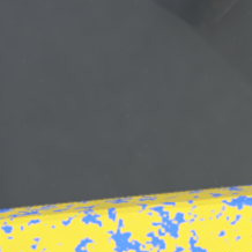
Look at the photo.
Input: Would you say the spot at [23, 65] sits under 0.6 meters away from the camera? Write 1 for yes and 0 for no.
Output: 0
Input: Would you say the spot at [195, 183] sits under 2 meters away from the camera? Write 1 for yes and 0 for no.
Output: 1
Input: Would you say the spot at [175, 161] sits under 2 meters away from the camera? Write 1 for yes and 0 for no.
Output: 1
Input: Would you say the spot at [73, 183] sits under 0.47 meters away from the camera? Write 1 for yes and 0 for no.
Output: 0
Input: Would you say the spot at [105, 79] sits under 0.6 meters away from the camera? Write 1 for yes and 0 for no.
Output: 0
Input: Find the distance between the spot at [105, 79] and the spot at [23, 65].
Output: ~13.4 centimeters
